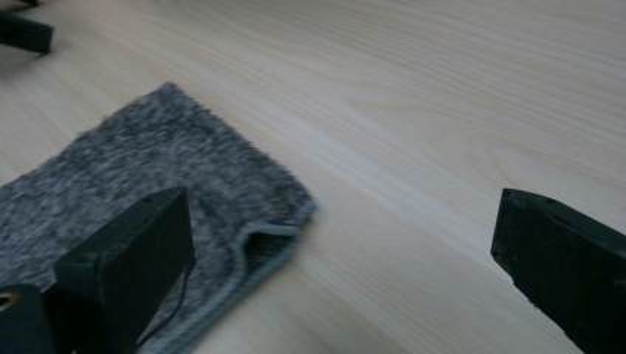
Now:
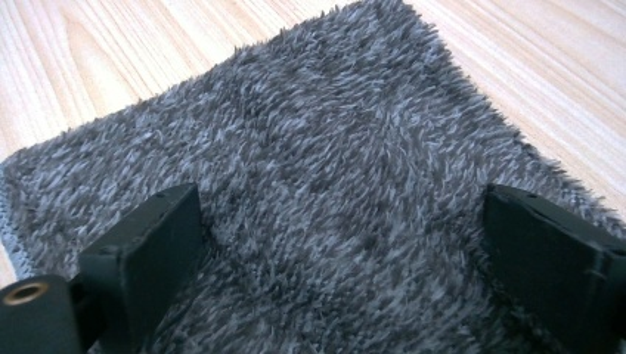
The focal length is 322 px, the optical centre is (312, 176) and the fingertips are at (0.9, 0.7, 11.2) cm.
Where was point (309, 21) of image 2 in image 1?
[120, 109]
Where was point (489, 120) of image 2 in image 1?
[227, 139]
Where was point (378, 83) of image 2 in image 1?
[163, 134]
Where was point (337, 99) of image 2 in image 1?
[137, 148]
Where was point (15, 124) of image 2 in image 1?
out of view
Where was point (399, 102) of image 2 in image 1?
[174, 141]
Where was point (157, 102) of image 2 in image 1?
[31, 173]
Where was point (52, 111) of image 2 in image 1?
out of view
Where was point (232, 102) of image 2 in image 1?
[74, 163]
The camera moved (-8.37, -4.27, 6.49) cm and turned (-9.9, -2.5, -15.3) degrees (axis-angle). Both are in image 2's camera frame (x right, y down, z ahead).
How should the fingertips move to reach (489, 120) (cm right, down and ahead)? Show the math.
In image 1: (227, 139)
Lens distortion: small
Corrected for the turn = (227, 139) rotated by (9.9, 2.5, 15.3) degrees = (259, 62)
Shift in x = 259 - 489 = -230 px
Pixels from centre = 259 - 312 = -53 px
Depth = (focal length · move right - pixels from centre · move ahead) / shift = (322 · (-8.37) - (-53) · 6.49) / (-230) = (-2695.14 - (-343.97)) / (-230) = -2351.17 / (-230) = 10.2 cm
Right of the camera = (x - centre x) · depth / focal length = (489 - 312) · 10.2 / 322 = 5.6 cm
Down from the camera = (y - centre y) · depth / focal length = (120 - 176) · 10.2 / 322 = -1.8 cm
From the fingertips = (right, down, depth) - fingertips = (5.6, -1.8, 10.2) - (0.9, 0.7, 11.2) = (4.7, -2.5, -1.0) cm
Between the fingers? no
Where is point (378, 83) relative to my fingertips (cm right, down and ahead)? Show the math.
In image 1: (163, 134)
Lens distortion: small
Corrected for the turn = (163, 134) rotated by (9.9, 2.5, 15.3) degrees = (197, 40)
Shift in x = 197 - 378 = -181 px
Pixels from centre = 197 - 312 = -115 px
Depth = (focal length · move right - pixels from centre · move ahead) / shift = (322 · (-8.37) - (-115) · 6.49) / (-181) = (-2695.14 - (-746.35)) / (-181) = -1948.79 / (-181) = 10.8 cm
Right of the camera = (x - centre x) · depth / focal length = (378 - 312) · 10.8 / 322 = 2.2 cm
Down from the camera = (y - centre y) · depth / focal length = (83 - 176) · 10.8 / 322 = -3.1 cm
From the fingertips = (right, down, depth) - fingertips = (2.2, -3.1, 10.8) - (0.9, 0.7, 11.2) = (1.3, -3.8, -0.4) cm
Between the fingers? no
